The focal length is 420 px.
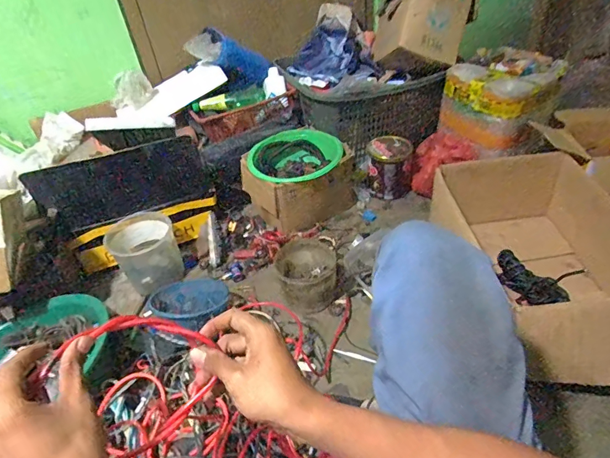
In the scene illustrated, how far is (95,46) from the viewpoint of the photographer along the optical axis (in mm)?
1164

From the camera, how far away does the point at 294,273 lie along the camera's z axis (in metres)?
1.015

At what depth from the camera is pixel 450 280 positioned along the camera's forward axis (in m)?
0.455

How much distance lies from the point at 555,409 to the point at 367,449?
23.99 inches

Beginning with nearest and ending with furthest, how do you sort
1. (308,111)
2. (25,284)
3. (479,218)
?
(25,284) → (479,218) → (308,111)

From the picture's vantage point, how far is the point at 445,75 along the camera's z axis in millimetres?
1161

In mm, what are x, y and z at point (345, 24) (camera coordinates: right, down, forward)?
(126, -634, 1313)

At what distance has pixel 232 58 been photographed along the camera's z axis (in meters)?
1.211

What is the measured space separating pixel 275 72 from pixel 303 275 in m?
0.625

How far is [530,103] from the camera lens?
3.371 ft

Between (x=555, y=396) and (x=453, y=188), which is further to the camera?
(x=453, y=188)

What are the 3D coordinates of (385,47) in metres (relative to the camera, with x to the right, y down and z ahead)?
(0.237, -0.529, 1.228)

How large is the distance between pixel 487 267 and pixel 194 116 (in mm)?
983

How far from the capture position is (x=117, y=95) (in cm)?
124.1

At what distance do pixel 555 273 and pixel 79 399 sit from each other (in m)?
1.113

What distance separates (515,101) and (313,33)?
2.240 feet

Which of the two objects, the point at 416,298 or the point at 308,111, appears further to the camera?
the point at 308,111

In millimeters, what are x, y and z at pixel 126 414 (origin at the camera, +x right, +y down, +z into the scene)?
(-338, 353, 801)

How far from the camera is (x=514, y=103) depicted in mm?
1013

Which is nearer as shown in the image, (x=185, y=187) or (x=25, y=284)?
(x=25, y=284)

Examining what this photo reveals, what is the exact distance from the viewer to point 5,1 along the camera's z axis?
1074 mm

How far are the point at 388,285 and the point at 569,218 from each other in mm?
754

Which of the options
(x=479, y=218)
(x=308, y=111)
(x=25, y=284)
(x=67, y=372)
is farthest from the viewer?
(x=308, y=111)
